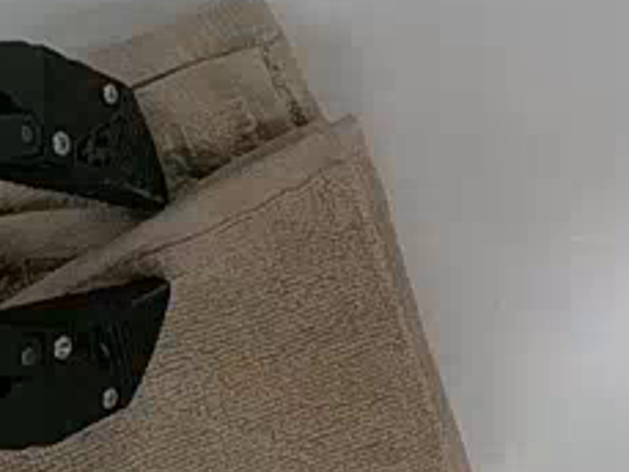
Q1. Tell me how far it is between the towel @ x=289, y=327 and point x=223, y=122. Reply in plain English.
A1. Taking depth into account, the towel @ x=289, y=327 and point x=223, y=122 are 7.4 cm apart.

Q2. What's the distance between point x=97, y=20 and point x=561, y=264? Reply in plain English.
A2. The Euclidean distance from point x=97, y=20 to point x=561, y=264 measures 21.8 cm.

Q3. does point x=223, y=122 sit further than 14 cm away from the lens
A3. Yes

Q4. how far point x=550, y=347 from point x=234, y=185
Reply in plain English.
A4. The segment joining point x=550, y=347 and point x=234, y=185 has a length of 16.8 cm.

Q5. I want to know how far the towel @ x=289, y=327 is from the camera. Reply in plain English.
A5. The depth at the towel @ x=289, y=327 is 21.1 cm.

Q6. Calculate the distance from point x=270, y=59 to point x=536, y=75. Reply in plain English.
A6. The straight-line distance between point x=270, y=59 and point x=536, y=75 is 12.5 cm.

